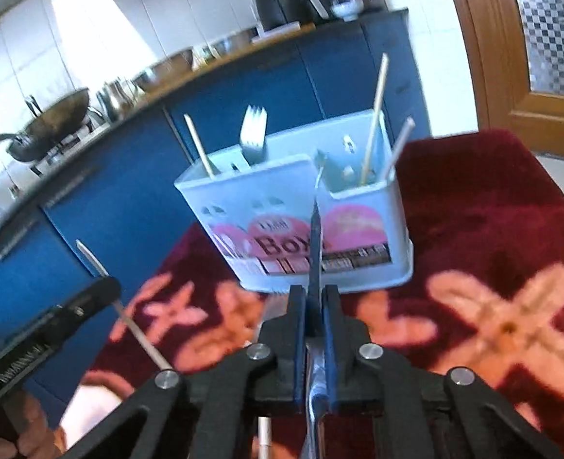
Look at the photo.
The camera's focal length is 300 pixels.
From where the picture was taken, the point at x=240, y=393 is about 0.064m away.
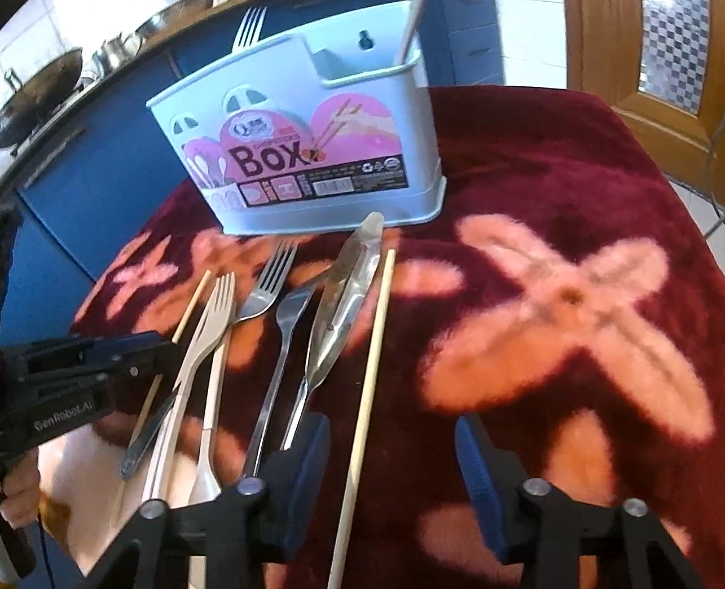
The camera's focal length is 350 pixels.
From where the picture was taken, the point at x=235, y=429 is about 0.154m away.
